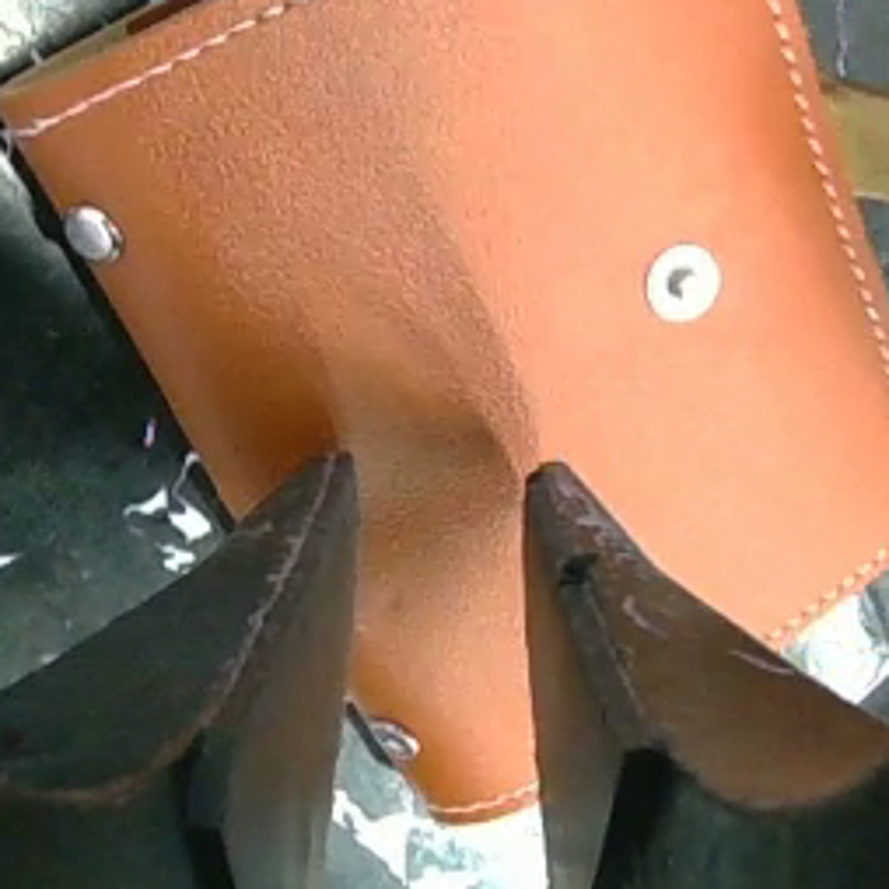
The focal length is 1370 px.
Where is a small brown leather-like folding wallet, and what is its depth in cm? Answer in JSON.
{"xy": [463, 190], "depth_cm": 14.4}
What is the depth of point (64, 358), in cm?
14.6
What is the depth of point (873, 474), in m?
0.176
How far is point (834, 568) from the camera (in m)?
0.177
